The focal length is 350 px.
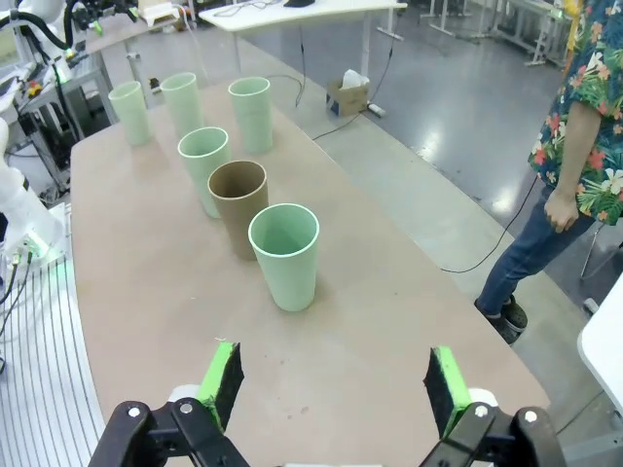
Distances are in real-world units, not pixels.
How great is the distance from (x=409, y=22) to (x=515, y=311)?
15.226ft

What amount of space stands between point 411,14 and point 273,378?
19.550 feet

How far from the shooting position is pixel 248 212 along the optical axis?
495 mm

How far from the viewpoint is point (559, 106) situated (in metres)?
0.68

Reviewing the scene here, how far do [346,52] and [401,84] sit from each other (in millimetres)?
914

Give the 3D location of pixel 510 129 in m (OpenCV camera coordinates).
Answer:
(1.658, -0.962, 2.473)

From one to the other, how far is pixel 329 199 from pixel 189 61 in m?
3.81

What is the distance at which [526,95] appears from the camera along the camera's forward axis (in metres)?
2.90

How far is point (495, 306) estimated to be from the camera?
1.33 m

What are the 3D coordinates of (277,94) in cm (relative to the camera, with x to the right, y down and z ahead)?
(-29.3, -130.8, 283.6)

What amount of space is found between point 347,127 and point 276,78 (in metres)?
1.11

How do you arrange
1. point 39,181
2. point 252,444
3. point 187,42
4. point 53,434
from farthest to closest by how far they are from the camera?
point 187,42, point 39,181, point 53,434, point 252,444

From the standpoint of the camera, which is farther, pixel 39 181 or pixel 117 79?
pixel 117 79

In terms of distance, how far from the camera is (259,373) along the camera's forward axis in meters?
0.48

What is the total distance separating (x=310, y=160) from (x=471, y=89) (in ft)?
9.62

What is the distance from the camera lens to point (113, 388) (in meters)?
0.46

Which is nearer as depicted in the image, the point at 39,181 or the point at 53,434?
the point at 53,434

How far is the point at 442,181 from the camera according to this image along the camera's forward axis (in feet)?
6.80

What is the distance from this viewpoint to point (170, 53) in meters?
3.80

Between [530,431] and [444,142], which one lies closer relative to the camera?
[530,431]

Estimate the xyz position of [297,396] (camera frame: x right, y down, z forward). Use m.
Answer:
(-0.020, 0.212, 0.457)

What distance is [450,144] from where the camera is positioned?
231.8cm

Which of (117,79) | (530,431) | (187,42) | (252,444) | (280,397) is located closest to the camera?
(530,431)
